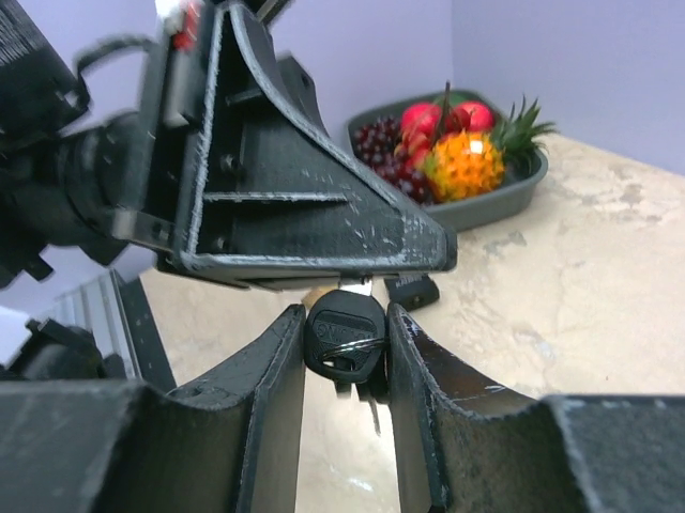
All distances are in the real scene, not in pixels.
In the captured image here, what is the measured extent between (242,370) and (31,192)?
0.168 m

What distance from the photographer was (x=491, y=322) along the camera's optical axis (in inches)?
18.37

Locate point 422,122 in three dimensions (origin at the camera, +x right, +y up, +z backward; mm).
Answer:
(117, 230, -687)

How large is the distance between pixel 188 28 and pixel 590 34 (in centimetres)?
64.0

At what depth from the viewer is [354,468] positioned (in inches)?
14.81

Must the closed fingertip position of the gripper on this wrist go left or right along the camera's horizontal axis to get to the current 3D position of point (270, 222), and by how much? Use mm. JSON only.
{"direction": "left", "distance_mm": 26}

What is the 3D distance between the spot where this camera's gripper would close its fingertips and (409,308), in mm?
355

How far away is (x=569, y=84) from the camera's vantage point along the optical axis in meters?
0.653

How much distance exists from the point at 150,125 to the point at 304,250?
0.225 feet

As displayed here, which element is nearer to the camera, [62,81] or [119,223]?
[119,223]

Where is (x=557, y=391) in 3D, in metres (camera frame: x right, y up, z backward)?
(0.016, -0.010, -0.033)

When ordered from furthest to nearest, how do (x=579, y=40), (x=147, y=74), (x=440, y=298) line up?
(x=579, y=40) > (x=440, y=298) > (x=147, y=74)

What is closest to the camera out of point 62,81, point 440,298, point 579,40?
point 62,81

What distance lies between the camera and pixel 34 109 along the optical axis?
16.7 centimetres

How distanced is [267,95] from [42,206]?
0.123 m

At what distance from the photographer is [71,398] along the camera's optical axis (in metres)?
0.033

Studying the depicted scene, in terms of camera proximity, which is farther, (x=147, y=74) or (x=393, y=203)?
(x=147, y=74)

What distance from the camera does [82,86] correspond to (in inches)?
7.30

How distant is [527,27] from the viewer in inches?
26.24

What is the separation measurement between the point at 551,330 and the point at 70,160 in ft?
1.445

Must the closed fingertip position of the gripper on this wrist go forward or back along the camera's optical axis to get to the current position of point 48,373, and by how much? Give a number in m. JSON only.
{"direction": "forward", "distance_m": 0.216}

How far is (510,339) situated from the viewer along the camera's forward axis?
0.446 meters

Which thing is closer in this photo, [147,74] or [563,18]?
[147,74]

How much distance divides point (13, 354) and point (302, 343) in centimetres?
37.0

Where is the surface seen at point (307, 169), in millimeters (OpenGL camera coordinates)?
(-15, 32, -143)

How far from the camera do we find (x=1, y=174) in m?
0.190

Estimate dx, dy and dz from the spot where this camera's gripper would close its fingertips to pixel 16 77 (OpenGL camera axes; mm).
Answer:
(-127, 89, -10)
